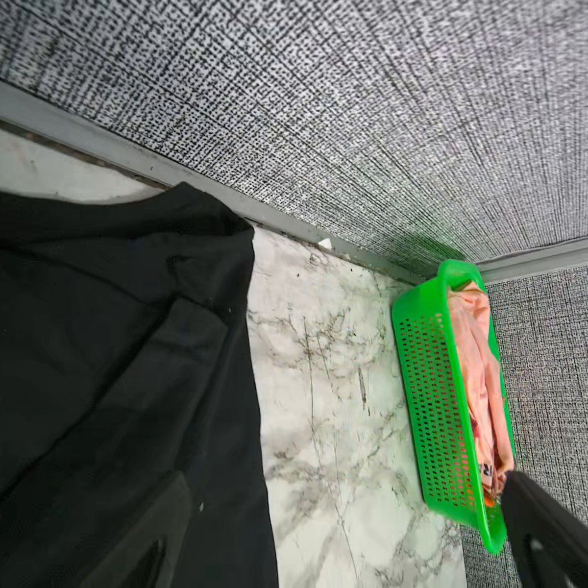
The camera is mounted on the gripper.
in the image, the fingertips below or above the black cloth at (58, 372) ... below
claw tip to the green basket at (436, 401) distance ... 37.1 cm
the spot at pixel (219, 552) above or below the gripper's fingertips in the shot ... below
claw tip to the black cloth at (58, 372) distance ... 14.8 cm
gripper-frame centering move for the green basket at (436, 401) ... 12.7 cm to the right, 22.1 cm down
